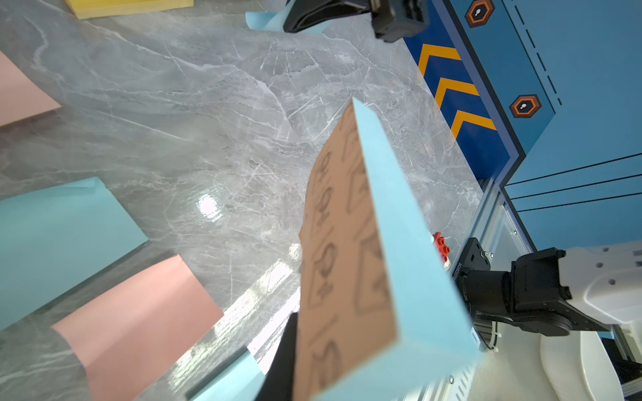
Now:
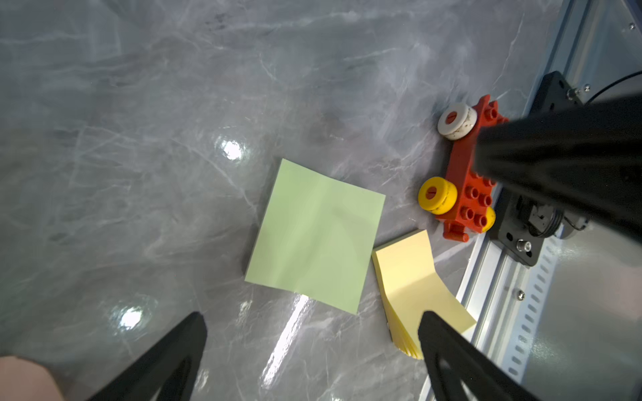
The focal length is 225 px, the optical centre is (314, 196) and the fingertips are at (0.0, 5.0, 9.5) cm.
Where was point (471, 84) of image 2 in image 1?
[432, 224]
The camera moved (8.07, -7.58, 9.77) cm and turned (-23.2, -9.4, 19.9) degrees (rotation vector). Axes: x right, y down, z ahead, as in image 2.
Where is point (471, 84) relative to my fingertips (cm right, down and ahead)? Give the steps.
Same point in image 1: (432, 224)
Lens distortion: small, but non-square pixels can throw off triangulation
Depth ≈ 22.0 cm
Right of the camera ≈ 15.5 cm
Down from the camera ≈ -10.3 cm
Offset = (right, down, depth) − fingertips = (15.5, -10.3, 22.0) − (0.0, 5.0, 9.5) = (15.5, -15.3, 12.5) cm
Between the fingers? no
